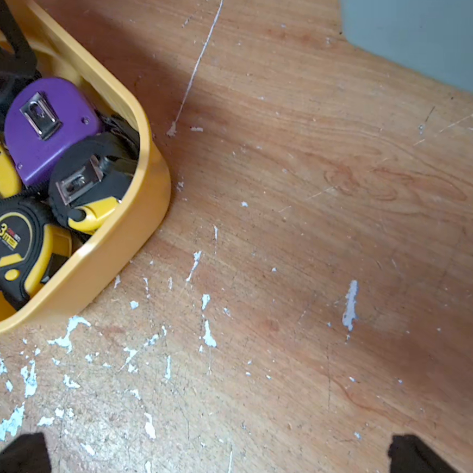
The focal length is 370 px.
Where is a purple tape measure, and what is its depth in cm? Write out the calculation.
Location: (51, 117)
Edges: (11, 157), (81, 92)
Apparent size = √((81 - 11)² + (157 - 92)²) = 96 px
Actual size ≈ 6.6 cm
Depth = focal length · actual size / apparent size = 370 · 6.6 / 96 = 25.4 cm
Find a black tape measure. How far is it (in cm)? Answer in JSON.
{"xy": [23, 244], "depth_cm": 23.6}
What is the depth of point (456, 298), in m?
0.20
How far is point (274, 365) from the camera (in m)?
0.22
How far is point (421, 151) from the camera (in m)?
0.23
